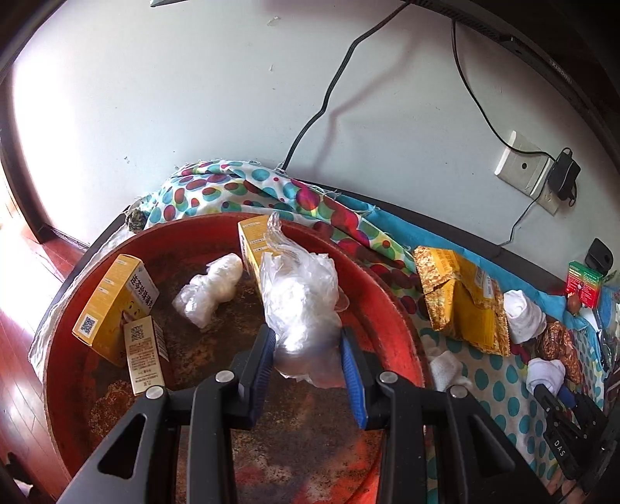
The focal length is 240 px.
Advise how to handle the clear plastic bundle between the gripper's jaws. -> grip gently to avoid tearing it
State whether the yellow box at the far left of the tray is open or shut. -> shut
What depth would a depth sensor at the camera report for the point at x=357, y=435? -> 5.8 inches
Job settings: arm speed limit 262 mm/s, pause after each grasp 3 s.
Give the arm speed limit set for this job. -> 262 mm/s
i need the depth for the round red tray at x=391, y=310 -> 7.3 inches
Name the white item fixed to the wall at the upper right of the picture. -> a wall power socket
